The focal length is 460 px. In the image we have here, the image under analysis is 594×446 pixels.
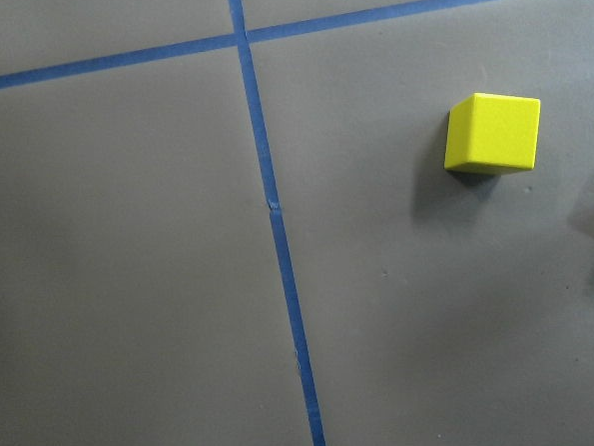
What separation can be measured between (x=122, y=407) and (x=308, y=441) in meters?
0.150

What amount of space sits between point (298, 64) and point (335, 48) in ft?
0.105

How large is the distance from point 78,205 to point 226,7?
0.630 feet

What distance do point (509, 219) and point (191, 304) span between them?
0.867 feet

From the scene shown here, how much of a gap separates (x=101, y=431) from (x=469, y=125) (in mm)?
362

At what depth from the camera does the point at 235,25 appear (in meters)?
0.365

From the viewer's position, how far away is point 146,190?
1.193 feet

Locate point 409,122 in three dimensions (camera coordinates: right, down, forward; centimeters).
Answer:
(9.0, -8.0, 37.1)

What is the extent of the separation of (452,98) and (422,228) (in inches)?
4.20

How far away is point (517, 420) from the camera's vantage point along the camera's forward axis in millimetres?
377

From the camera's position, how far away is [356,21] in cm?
36.8

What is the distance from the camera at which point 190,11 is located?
1.192ft

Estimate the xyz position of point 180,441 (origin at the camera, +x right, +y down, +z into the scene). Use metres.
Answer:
(-0.093, 0.173, 0.367)

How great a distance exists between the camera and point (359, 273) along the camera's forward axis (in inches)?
14.59

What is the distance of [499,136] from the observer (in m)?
0.323

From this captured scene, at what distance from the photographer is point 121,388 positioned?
1.197 ft

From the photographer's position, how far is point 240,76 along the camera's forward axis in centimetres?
36.6

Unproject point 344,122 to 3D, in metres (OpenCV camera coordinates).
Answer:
(0.038, -0.080, 0.369)
